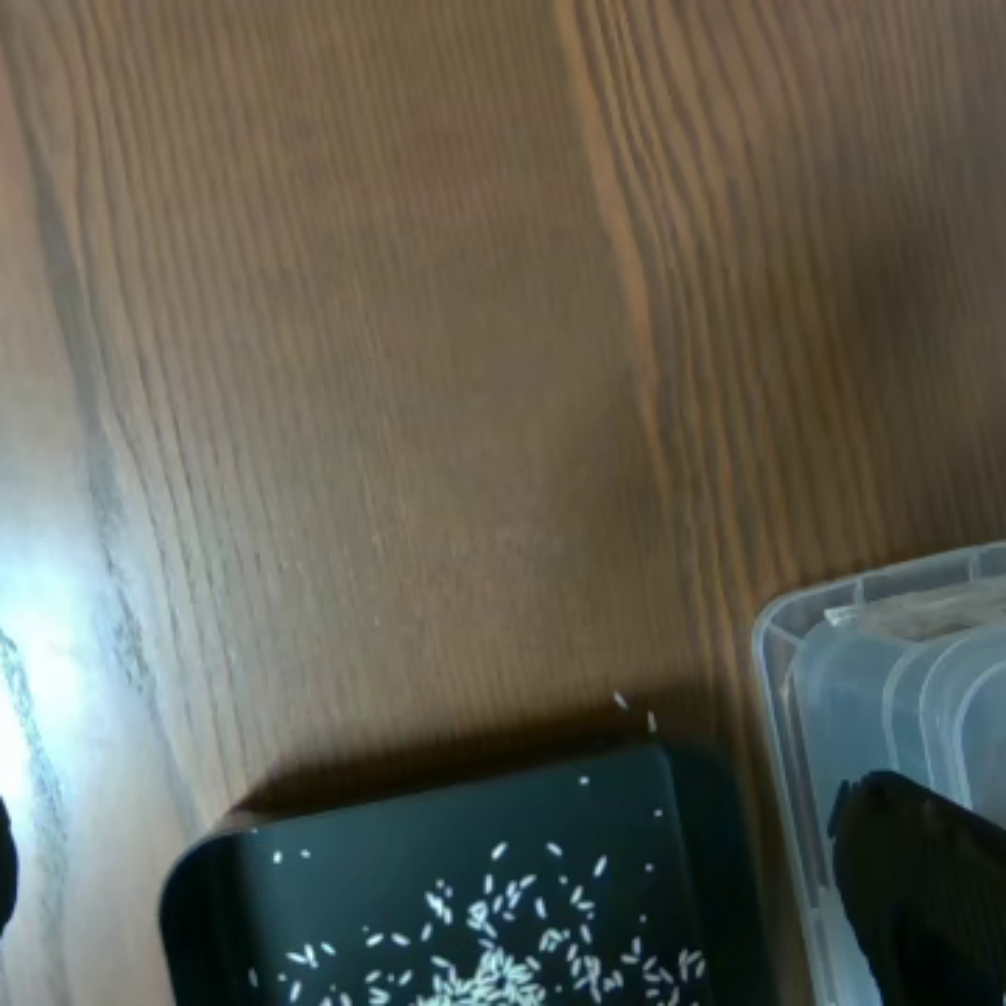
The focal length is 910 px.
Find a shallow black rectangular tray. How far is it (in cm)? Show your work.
Position in the image: (303, 884)
Opposite edges: (171, 874), (750, 874)
Size in pixels = 750 - 171 = 579 px
Physical size ≈ 20.7 cm
Depth = focal length * physical size / size in pixels = 910 * 20.7 / 579 = 32.5 cm
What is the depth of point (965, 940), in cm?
6.7
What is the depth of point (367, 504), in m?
0.323
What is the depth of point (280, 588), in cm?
32.1
